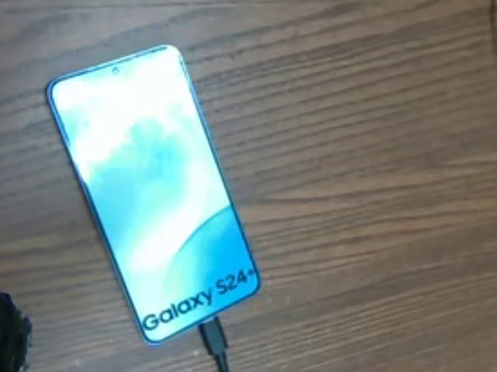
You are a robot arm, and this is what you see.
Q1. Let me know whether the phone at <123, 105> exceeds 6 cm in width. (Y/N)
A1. Y

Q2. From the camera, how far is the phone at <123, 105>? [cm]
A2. Looks like 32.5 cm.

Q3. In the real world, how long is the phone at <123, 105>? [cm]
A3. Around 15.7 cm, longest side.

